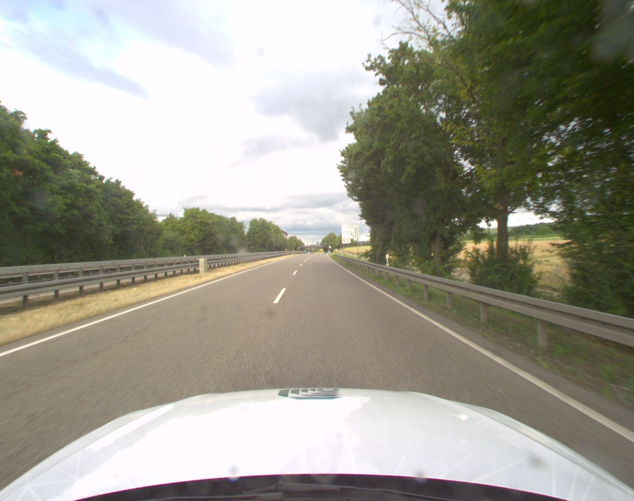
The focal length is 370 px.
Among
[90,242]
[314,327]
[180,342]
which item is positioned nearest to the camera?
[180,342]

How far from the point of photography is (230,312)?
9072 millimetres

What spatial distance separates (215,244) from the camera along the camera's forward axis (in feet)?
245

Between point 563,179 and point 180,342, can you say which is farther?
point 563,179

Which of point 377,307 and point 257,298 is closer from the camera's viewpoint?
point 377,307

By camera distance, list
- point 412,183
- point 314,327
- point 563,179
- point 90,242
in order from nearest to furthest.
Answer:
point 314,327 < point 563,179 < point 412,183 < point 90,242

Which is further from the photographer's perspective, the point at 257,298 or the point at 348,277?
the point at 348,277

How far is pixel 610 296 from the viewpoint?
718cm

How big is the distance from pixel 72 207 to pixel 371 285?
85.3 feet

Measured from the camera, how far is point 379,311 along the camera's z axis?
9120 millimetres

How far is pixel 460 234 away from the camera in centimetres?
1763

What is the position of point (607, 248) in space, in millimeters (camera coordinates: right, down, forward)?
(5824, -44, 7757)

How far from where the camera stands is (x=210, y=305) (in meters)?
10.3

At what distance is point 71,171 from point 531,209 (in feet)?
101

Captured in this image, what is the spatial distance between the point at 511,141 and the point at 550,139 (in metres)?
0.78

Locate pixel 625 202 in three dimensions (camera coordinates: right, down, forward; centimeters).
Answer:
(562, -86, 704)

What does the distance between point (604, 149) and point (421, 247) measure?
43.6 ft

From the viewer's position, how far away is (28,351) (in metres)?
5.52

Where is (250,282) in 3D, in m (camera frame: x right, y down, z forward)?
(-3.08, 1.47, 17.15)

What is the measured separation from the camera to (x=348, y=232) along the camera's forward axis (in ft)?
178

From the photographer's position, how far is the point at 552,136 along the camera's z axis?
8368mm

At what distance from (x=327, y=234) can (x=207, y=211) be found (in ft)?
81.9

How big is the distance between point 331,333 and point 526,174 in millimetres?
9662
